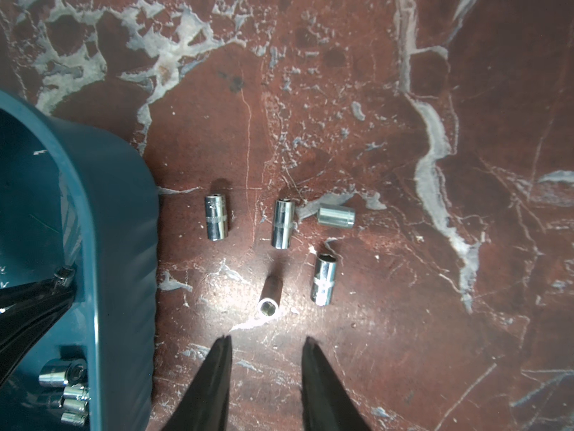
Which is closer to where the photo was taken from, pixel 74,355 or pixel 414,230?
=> pixel 414,230
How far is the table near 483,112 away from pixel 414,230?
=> ~6.2cm
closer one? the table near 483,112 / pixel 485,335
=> the table near 483,112
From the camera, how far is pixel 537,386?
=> ~15.7cm
